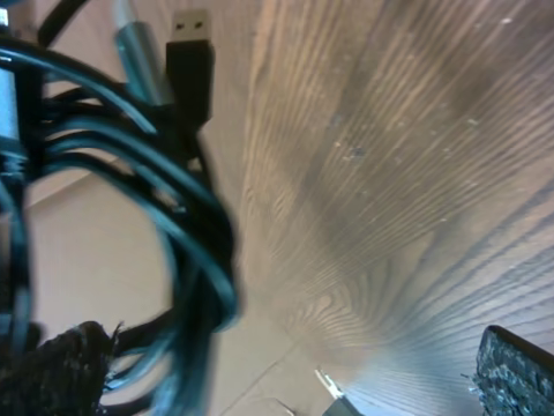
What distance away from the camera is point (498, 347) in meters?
0.084

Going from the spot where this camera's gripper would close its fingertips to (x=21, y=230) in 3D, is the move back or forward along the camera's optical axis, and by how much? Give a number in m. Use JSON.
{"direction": "forward", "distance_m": 0.040}

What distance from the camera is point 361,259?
1.050 feet

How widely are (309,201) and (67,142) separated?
0.232 metres

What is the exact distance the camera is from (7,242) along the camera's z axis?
0.136 metres

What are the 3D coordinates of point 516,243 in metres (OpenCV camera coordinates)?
(0.116, 0.017, 0.173)

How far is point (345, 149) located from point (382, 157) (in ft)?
0.101

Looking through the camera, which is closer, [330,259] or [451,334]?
[451,334]

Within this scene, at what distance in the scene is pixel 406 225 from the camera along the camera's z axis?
23.7 centimetres

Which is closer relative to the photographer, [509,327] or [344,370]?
[509,327]

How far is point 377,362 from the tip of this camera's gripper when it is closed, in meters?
0.428

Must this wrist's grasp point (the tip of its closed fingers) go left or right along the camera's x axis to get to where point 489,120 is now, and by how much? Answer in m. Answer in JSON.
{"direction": "right", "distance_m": 0.081}

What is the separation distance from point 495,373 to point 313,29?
174 mm

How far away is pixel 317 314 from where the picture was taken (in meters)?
0.559

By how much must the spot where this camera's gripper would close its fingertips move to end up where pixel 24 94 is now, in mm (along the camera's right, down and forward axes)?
(-76, -66, 14)

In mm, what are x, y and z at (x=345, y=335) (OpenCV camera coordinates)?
(96, 177, 514)

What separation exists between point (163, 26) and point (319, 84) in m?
0.196

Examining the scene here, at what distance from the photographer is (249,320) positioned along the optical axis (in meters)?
0.897

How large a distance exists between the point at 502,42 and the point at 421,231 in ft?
0.420

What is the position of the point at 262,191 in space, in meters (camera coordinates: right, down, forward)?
(-0.015, -0.018, 0.408)

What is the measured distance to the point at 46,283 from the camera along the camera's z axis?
867 millimetres

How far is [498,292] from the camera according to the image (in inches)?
8.15

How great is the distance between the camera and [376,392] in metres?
0.580

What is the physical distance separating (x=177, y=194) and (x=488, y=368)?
0.092m

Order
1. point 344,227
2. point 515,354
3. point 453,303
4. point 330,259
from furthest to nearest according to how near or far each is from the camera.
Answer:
point 330,259
point 344,227
point 453,303
point 515,354

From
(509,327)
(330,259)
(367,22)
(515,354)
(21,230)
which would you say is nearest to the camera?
(515,354)

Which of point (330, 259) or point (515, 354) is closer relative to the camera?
point (515, 354)
